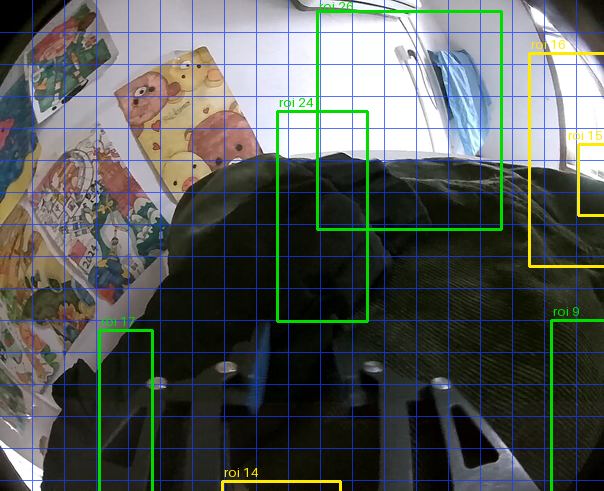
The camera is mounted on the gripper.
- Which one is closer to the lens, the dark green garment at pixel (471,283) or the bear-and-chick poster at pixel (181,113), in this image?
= dark green garment
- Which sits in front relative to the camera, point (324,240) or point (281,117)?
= point (324,240)
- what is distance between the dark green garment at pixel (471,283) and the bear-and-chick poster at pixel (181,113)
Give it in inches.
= 23.6
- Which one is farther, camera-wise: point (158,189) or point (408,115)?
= point (408,115)
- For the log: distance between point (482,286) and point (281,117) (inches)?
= 24.9
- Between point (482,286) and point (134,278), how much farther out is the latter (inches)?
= 14.9
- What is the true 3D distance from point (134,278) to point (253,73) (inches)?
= 24.3
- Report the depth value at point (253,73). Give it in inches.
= 18.0
